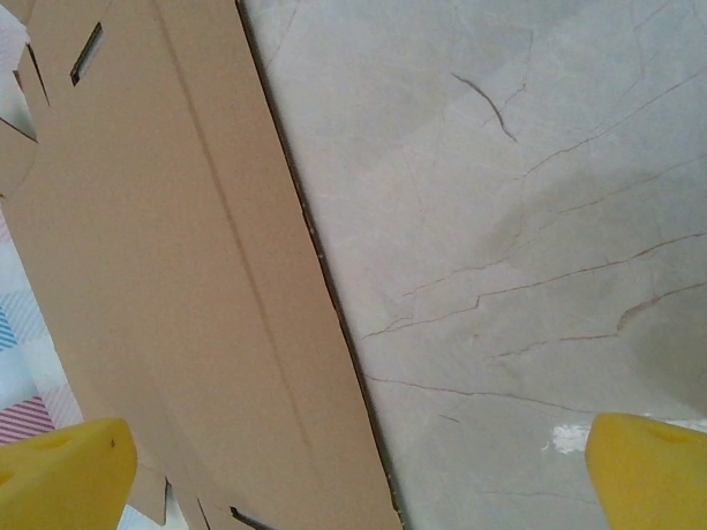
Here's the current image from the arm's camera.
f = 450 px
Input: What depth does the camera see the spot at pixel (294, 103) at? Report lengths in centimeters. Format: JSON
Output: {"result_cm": 15.0}
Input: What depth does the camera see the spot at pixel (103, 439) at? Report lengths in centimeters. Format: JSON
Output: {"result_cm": 8.4}
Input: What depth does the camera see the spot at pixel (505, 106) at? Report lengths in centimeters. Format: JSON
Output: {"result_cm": 10.5}
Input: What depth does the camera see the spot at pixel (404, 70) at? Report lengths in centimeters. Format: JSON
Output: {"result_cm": 12.0}
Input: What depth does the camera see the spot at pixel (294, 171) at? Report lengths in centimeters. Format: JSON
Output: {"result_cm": 16.0}
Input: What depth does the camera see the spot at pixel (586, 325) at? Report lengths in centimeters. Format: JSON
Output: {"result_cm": 10.7}
